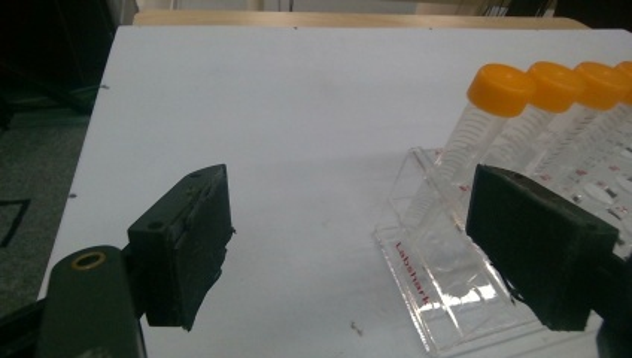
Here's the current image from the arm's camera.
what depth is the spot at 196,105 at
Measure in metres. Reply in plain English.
The spot at 196,105 sits 0.280 metres from the camera.

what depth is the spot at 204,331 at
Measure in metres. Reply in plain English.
The spot at 204,331 sits 0.159 metres from the camera.

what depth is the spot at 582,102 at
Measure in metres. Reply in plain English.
The spot at 582,102 sits 0.131 metres from the camera.

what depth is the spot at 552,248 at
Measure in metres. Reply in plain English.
The spot at 552,248 sits 0.070 metres from the camera.

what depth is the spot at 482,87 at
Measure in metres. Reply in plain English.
The spot at 482,87 sits 0.118 metres from the camera.

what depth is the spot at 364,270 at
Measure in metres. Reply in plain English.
The spot at 364,270 sits 0.193 metres from the camera.

